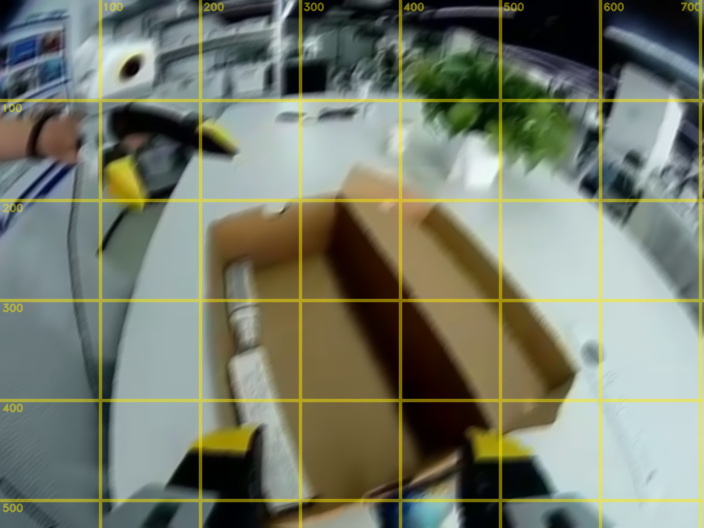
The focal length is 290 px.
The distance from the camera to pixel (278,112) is 103.7 cm.
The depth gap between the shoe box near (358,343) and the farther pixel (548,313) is 4.6 cm.
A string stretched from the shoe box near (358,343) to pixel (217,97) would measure 225.9 cm.
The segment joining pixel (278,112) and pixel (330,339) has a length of 107.0 cm.
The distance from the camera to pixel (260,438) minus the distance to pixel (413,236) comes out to -26.2 cm.
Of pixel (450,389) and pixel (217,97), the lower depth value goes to pixel (450,389).
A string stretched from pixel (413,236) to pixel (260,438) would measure 30.3 cm.
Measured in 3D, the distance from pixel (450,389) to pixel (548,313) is 24.8 cm.
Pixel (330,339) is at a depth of 28.2 cm.
